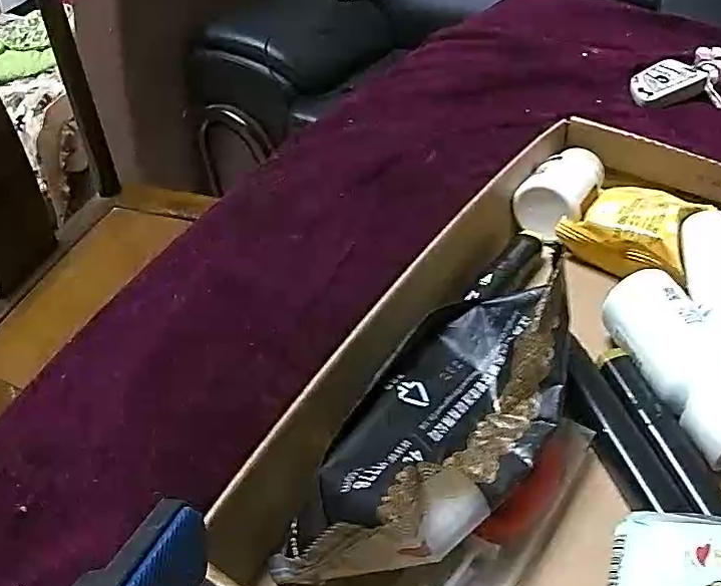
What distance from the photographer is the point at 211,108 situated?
1.335 meters

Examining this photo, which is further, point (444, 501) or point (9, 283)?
point (9, 283)

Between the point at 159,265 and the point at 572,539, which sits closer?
the point at 572,539

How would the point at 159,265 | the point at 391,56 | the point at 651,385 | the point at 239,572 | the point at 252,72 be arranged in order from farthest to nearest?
the point at 391,56 → the point at 252,72 → the point at 159,265 → the point at 651,385 → the point at 239,572

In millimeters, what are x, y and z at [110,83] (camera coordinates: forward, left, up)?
(1193, 547, 446)

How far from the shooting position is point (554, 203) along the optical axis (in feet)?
0.884

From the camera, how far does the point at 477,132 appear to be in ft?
1.232

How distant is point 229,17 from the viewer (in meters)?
1.305

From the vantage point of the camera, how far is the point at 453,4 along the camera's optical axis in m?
1.386

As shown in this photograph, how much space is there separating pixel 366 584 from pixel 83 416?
124mm

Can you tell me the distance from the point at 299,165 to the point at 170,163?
1.151 metres

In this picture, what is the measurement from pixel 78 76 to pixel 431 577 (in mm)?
806

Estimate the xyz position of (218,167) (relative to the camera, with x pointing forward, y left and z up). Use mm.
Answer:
(1432, 347, 301)

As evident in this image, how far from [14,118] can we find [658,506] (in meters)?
1.682

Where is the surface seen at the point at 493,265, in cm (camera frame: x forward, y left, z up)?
(26.2, -5.8, 1.2)

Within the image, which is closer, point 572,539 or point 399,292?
point 572,539

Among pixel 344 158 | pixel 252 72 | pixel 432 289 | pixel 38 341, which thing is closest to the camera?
pixel 432 289

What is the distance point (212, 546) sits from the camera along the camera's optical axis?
15.6 centimetres

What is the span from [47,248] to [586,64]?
0.676 m

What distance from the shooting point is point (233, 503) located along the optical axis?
15.9 cm

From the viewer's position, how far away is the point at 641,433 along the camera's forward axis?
18.7 cm

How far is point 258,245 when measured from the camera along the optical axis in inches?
11.41

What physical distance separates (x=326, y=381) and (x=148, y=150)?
127.2 centimetres
